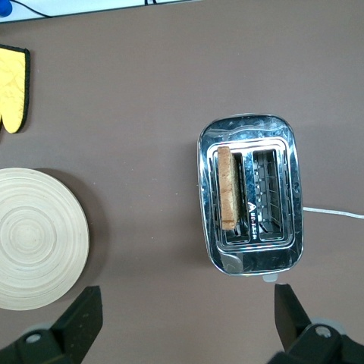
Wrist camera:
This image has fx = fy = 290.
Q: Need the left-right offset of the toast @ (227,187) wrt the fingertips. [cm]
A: 3.9 centimetres right
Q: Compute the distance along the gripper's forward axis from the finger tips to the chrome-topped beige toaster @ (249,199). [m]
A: roughly 0.283 metres
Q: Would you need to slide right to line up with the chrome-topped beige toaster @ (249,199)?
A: yes
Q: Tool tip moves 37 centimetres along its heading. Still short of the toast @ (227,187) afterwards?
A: no
